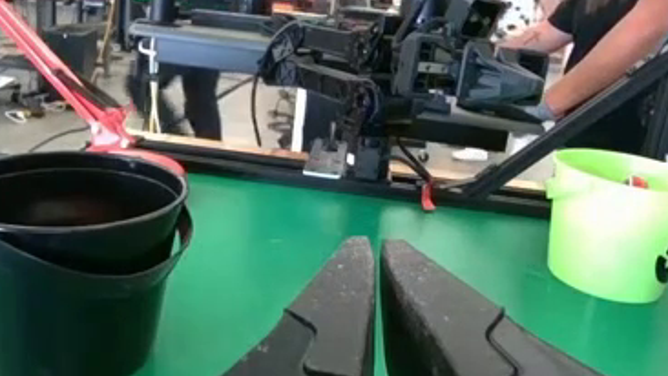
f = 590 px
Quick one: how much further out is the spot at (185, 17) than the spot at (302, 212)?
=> Around 56.5 cm
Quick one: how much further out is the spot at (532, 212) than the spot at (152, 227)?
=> Around 43.9 cm
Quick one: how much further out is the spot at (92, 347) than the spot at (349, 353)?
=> Around 28.1 cm
